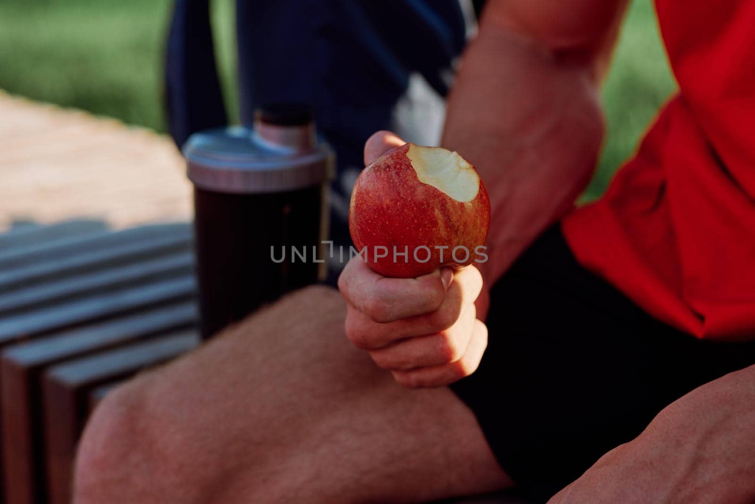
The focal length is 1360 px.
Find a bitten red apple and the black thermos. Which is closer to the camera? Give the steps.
Bitten red apple: at (418, 211), depth ≈ 70.7 cm
Black thermos: at (258, 211), depth ≈ 98.3 cm
Comparison: 70.7 < 98.3
Closer to the camera: bitten red apple
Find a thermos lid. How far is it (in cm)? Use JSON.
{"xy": [260, 155], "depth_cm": 97.5}
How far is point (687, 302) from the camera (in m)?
0.79
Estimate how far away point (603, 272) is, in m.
0.83
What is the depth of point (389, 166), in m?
0.71
